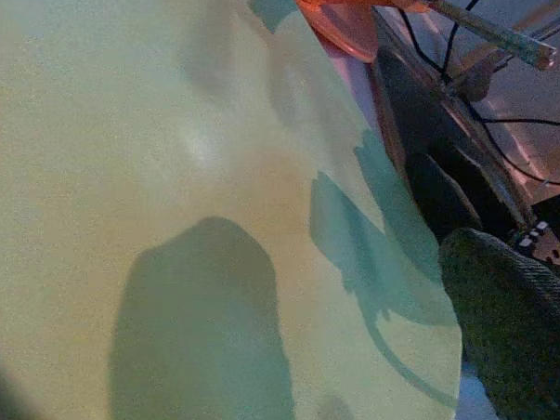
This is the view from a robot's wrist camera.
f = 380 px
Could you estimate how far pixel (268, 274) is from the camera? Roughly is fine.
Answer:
Estimated at 0.12 metres.
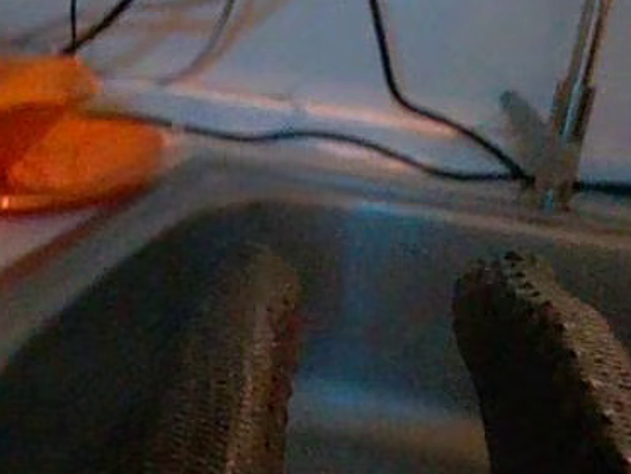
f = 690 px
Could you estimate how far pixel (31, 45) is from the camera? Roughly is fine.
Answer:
Estimated at 0.57 metres.
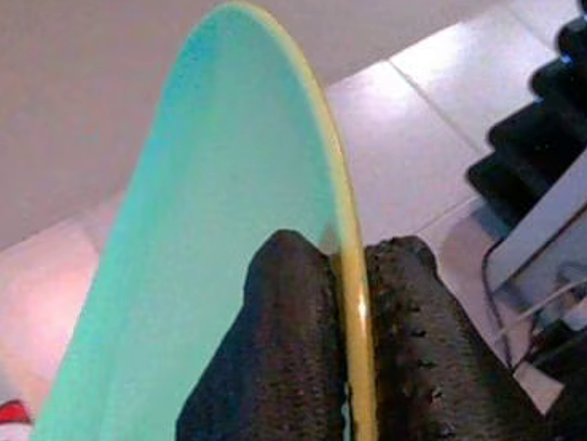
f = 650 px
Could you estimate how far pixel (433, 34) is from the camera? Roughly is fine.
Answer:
Estimated at 1.07 metres.
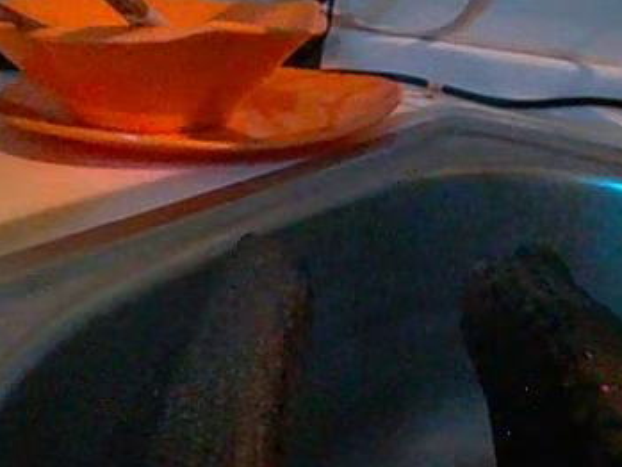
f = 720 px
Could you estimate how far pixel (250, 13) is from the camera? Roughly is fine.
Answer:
Estimated at 0.44 metres.
